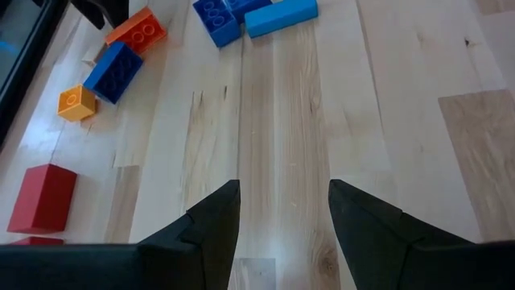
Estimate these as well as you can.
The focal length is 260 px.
**Question:** If I pad the canvas so the red block located at <42, 206> ends up centred, which side needs no padding, left or right? Format: JSON
**Answer:** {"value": "right"}

**Question:** If x runs from the photo's left edge rightward, is the small orange block located at <140, 31>'s x minus the red block located at <42, 206>'s x positive? Format: JSON
**Answer:** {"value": "yes"}

**Question:** Panning which way, left or right, would bring the small orange block located at <140, 31> through the centre of the view before it exits? Format: JSON
**Answer:** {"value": "left"}

